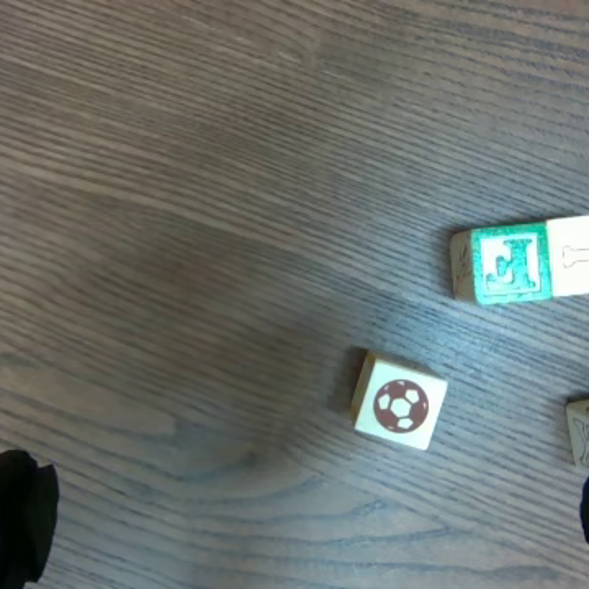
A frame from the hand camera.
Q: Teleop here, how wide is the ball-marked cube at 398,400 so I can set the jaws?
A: about 3.3 centimeters
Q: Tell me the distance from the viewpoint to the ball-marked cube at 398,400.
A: about 21.1 centimeters
